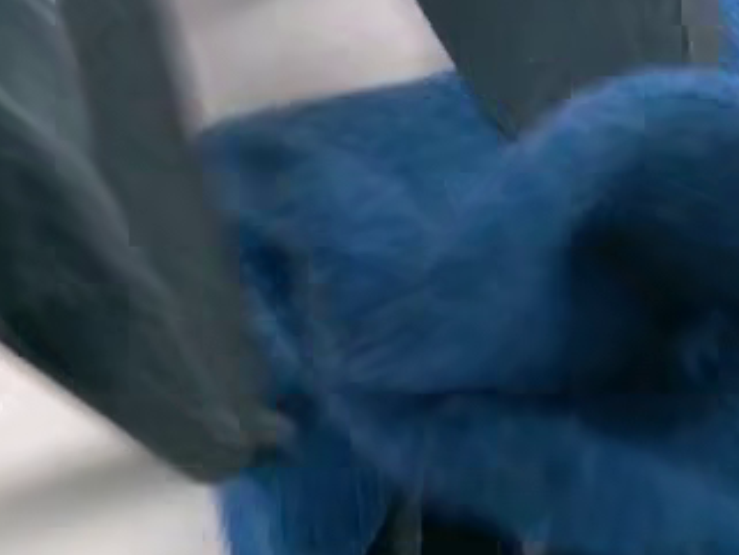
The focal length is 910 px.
Judging by eye, the surface at (592, 523) is 6 centimeters from the camera.
A string stretched from the surface at (689, 192) to the surface at (542, 493) would measure 2 centimeters.
In camera coordinates, the surface at (542, 493) has a depth of 6 centimeters.
Along the camera's viewing axis, the surface at (689, 192) is 6 centimeters out.
